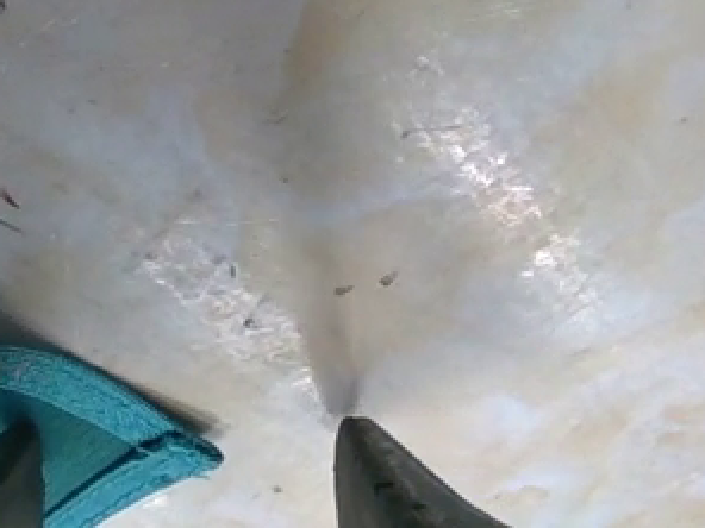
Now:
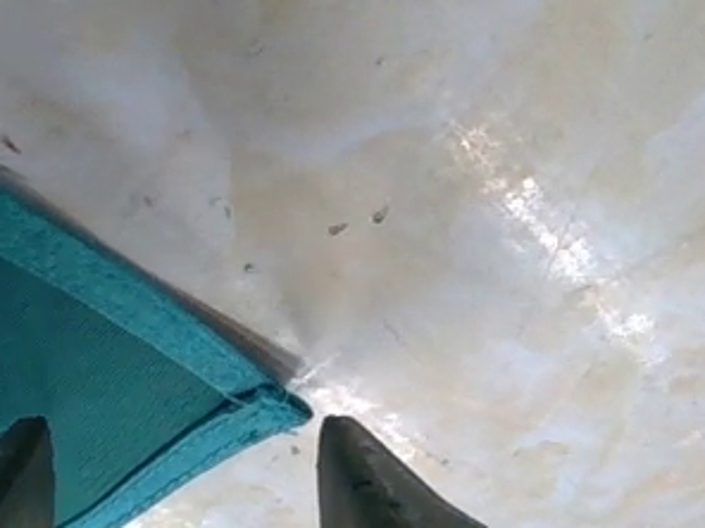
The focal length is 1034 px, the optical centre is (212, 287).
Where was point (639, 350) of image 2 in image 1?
[631, 407]
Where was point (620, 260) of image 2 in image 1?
[624, 326]
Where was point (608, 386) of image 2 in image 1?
[596, 438]
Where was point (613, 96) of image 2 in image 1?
[639, 175]
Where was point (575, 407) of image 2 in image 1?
[560, 457]
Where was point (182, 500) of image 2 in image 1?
out of view
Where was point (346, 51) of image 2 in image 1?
[372, 122]
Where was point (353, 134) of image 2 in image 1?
[370, 202]
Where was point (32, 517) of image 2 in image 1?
on the gripper
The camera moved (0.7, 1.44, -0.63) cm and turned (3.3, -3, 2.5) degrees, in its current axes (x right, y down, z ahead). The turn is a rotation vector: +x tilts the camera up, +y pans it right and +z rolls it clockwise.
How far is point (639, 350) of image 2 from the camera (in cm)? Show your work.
In image 1: (631, 407)
Lens distortion: small
With the camera's turn undone = (631, 407) rotated by (-3.3, 3, -2.5) degrees = (706, 451)
Disparity in y = 451 - 350 = 101 px
Pixels from centre = 451 - 287 = 164 px
Depth = (focal length * move down - pixels from centre * move ahead) / disparity = (1034 * 1.44 - 164 * (-0.63)) / 101 = (1488.96 - (-103.32)) / 101 = 1592.28 / 101 = 15.8 cm
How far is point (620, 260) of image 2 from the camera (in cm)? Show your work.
In image 1: (624, 326)
Lens distortion: small
With the camera's turn undone = (624, 326) rotated by (-3.3, 3, -2.5) degrees = (692, 368)
Disparity in y = 368 - 260 = 108 px
Pixels from centre = 368 - 287 = 81 px
Depth = (focal length * move down - pixels from centre * move ahead) / disparity = (1034 * 1.44 - 81 * (-0.63)) / 108 = (1488.96 - (-51.03)) / 108 = 1539.99 / 108 = 14.3 cm
